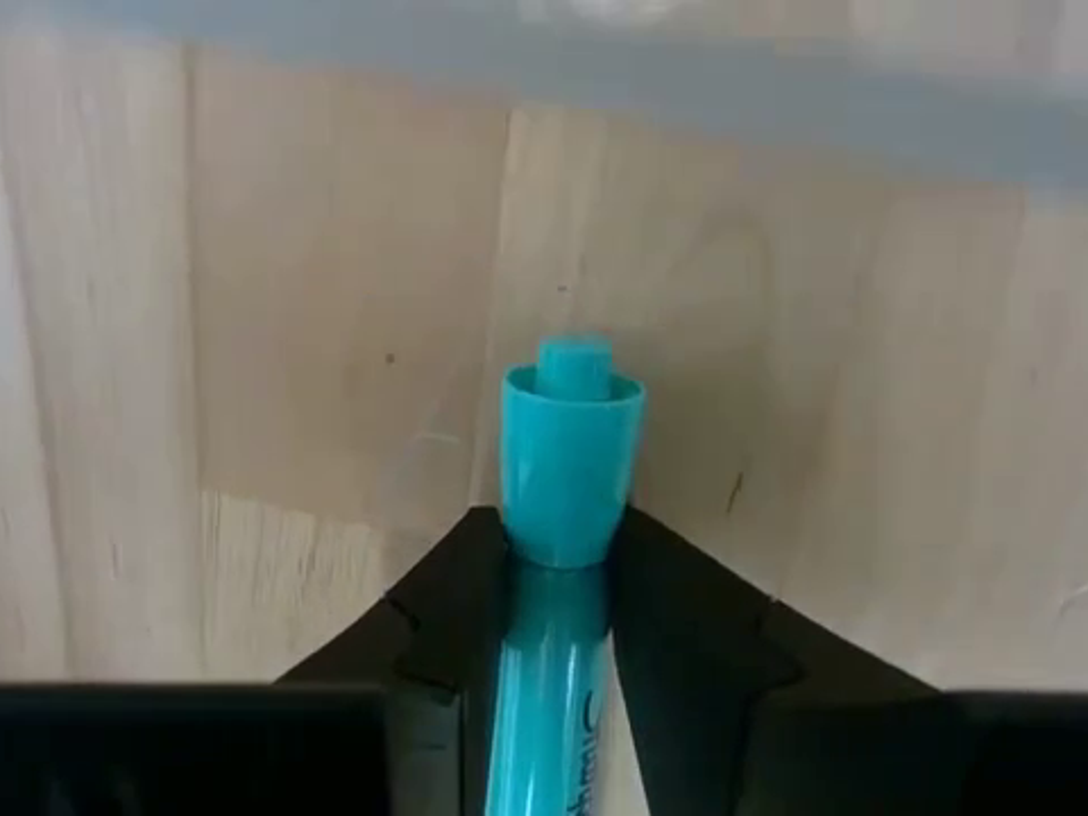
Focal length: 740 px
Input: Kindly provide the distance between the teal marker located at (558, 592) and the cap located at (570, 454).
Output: About 1.7 centimeters.
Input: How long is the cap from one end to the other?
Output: About 2.7 centimeters.
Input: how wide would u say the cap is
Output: About 1.6 centimeters.
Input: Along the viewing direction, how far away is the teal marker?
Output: About 8.7 centimeters.
